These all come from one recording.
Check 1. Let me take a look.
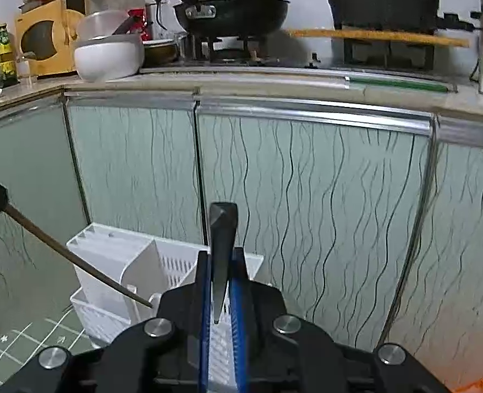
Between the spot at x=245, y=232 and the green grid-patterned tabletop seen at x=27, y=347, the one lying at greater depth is the spot at x=245, y=232.
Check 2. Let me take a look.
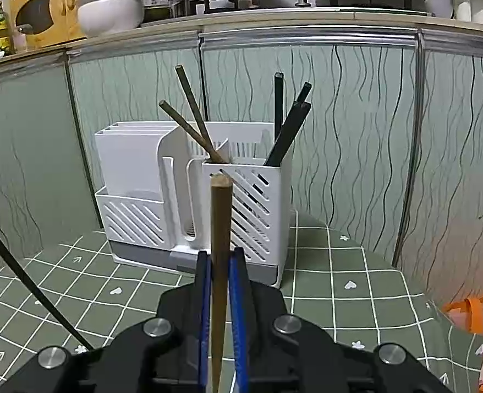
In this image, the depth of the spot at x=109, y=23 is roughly 74.1 centimeters.
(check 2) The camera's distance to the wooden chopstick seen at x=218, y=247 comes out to 11.3 centimeters.
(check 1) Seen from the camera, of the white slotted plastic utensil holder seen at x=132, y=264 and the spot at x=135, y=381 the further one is the white slotted plastic utensil holder seen at x=132, y=264.
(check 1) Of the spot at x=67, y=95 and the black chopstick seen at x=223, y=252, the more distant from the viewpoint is the spot at x=67, y=95.
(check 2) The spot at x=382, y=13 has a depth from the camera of 51.4 centimeters.
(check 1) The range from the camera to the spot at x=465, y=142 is 43.7 centimeters.
